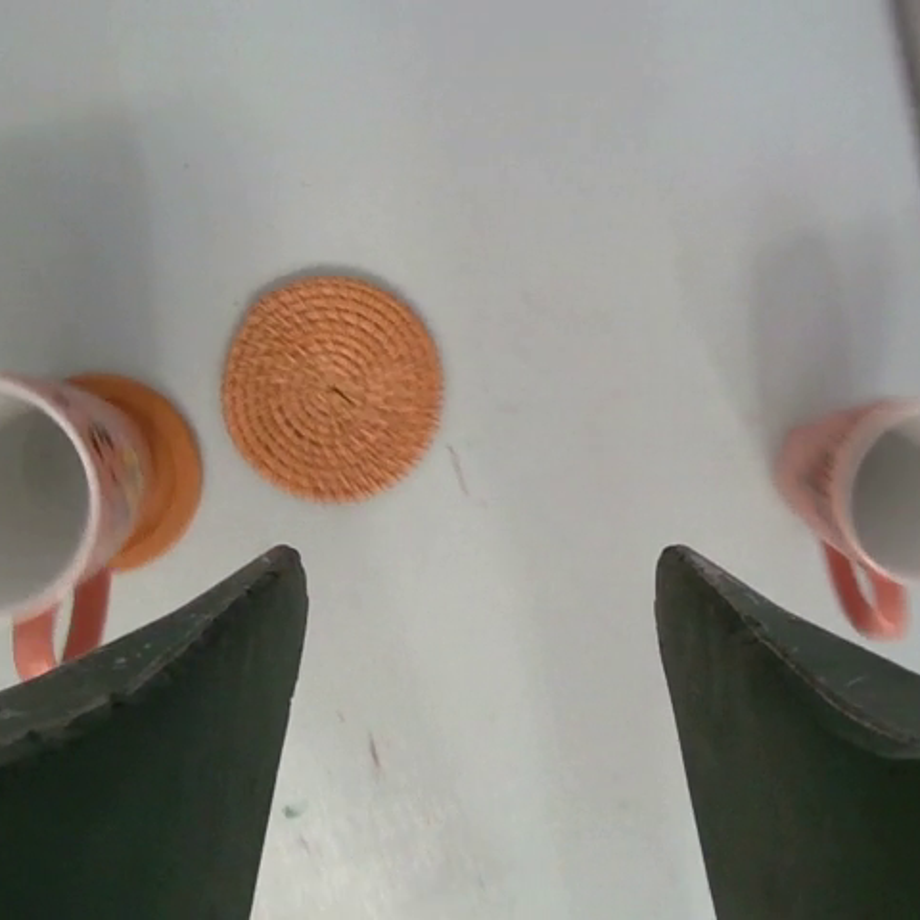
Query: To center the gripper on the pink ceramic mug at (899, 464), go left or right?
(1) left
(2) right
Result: (2)
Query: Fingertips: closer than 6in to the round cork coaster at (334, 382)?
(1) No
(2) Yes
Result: (1)
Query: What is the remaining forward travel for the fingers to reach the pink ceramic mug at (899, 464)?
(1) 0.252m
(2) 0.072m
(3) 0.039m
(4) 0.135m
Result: (4)
